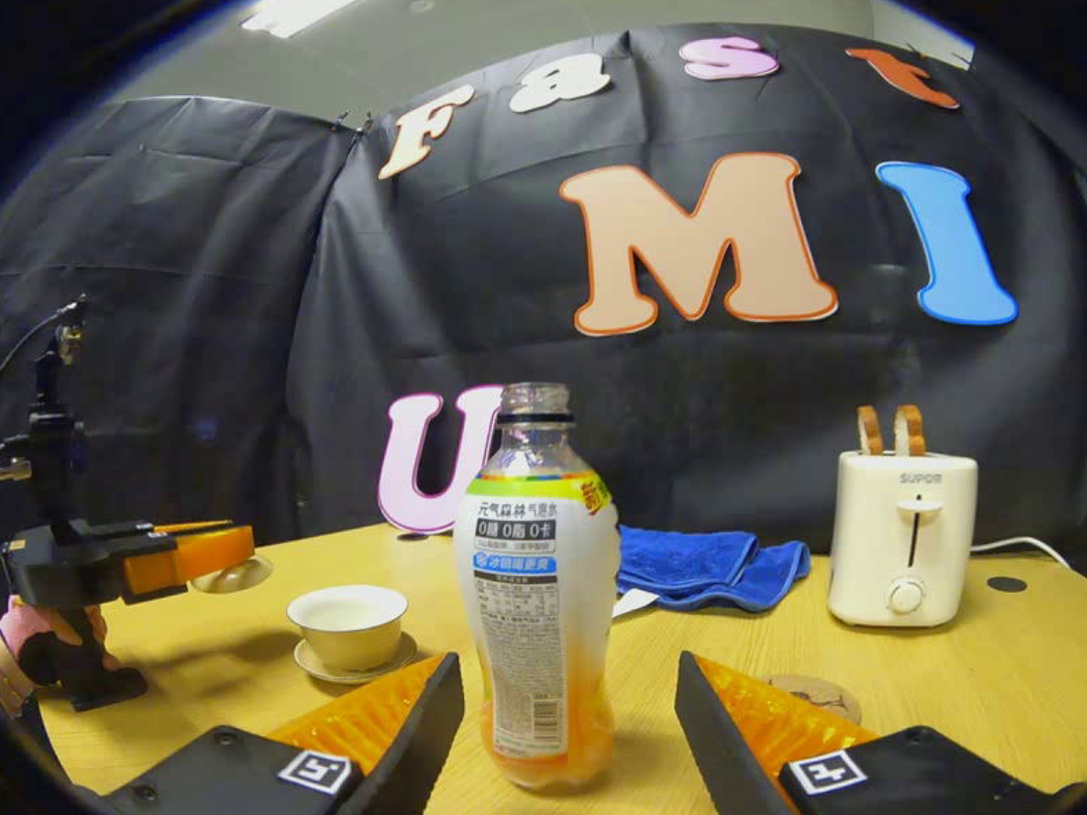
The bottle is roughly 59 mm across.
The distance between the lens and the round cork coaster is 243 mm.
